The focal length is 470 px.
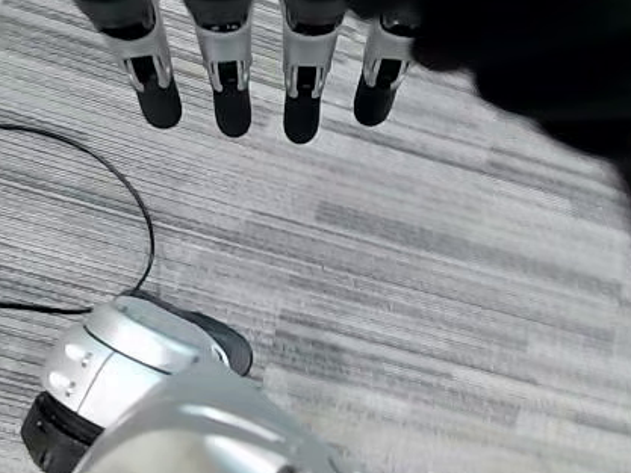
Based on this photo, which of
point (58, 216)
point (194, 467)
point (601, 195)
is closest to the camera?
point (194, 467)

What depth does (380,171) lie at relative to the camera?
692mm

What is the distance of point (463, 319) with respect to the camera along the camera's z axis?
0.68 metres

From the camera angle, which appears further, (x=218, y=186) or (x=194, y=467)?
(x=218, y=186)

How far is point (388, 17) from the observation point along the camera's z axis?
0.09 metres

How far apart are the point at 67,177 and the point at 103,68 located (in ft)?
0.54

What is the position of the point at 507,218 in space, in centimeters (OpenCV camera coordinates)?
(28.2, -2.7, 71.0)

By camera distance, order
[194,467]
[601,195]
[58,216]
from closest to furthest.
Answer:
[194,467] → [58,216] → [601,195]

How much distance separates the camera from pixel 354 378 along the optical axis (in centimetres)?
65.2

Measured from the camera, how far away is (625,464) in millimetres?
689

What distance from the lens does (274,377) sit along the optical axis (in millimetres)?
636

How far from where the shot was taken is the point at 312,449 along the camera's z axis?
206 mm

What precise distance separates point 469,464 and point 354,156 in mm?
457

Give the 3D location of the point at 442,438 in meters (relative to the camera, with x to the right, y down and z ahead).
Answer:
(0.173, 0.277, 0.659)

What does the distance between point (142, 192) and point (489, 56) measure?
0.61 m

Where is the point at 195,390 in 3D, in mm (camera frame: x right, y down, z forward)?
(-64, 82, 250)

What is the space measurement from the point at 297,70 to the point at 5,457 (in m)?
0.62

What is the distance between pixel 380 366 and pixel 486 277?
0.662 ft

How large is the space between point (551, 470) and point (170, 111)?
2.416 ft

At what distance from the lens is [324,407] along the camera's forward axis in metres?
0.64

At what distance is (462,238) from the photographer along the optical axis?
27.46 inches

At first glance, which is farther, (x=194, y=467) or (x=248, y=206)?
(x=248, y=206)
